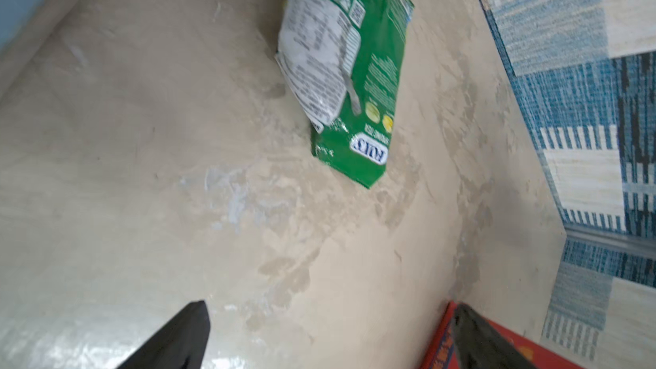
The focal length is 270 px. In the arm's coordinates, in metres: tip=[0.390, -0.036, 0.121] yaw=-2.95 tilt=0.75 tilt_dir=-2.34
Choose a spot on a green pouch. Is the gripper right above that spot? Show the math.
Green pouch: pixel (347, 16)
Going straight down, the gripper lands at: (229, 240)
Error right in the image ≈ 0.063 m
Error up in the image ≈ 0.135 m
Image right, in the arm's axes = (cos(yaw), sin(yaw)) = (cos(-2.95), sin(-2.95)) = (-0.982, -0.190)
Image up, in the arm's axes = (-sin(yaw), cos(yaw)) = (0.190, -0.982)
Move = error right * image right + error up * image up = 0.063 * (-0.982, -0.190) + 0.135 * (0.190, -0.982) = (-0.036, -0.145) m
Goal = tip + move = (0.390, -0.036) + (-0.036, -0.145) = (0.354, -0.181) m
Distance to move = sqrt((-0.036)^2 + (-0.145)^2) = 0.149 m
Lined up (within 0.02 m)? 0.149 >= 0.02, so no
